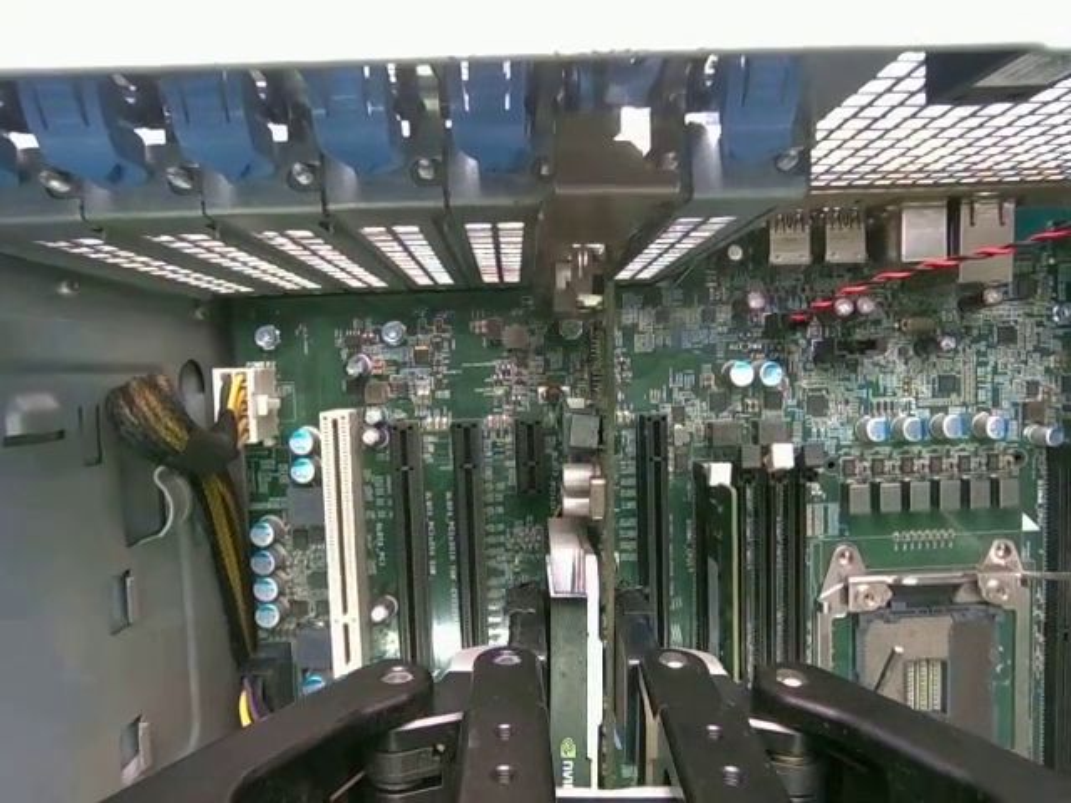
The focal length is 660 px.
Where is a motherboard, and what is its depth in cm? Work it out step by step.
Position in the image: (778, 485)
Edge pixels: (251, 536), (1047, 483)
Size in the image = √((1047 − 251)² + (536 − 483)²) = 798 px
True size ≈ 27.3 cm
Depth = focal length × true size / size in the image = 660 × 27.3 / 798 = 22.6 cm
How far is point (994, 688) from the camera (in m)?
0.23
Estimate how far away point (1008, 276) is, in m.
0.20
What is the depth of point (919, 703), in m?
0.23
